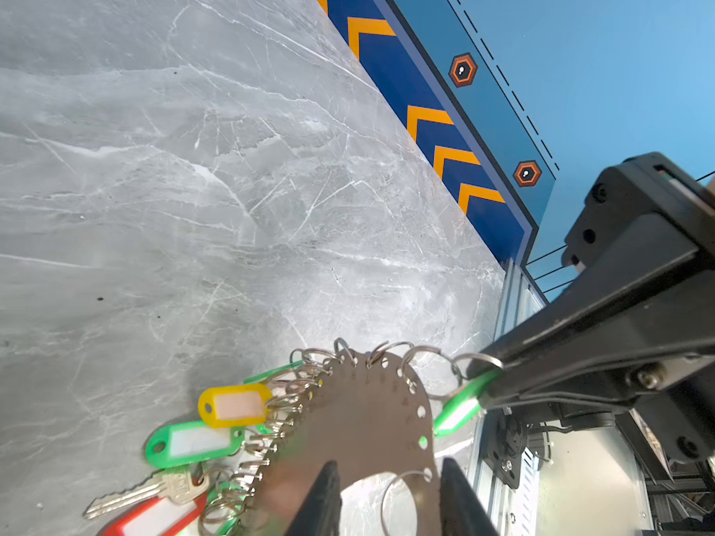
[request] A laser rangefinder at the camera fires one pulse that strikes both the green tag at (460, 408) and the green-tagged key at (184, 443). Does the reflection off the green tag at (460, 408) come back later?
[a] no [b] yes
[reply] a
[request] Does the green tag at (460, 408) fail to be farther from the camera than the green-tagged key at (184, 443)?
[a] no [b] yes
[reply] b
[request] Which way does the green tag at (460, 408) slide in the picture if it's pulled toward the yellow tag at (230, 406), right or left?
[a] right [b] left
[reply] b
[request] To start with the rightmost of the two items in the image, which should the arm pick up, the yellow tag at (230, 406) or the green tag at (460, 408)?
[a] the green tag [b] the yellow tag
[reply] a
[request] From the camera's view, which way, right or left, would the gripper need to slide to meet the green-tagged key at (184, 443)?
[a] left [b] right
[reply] a
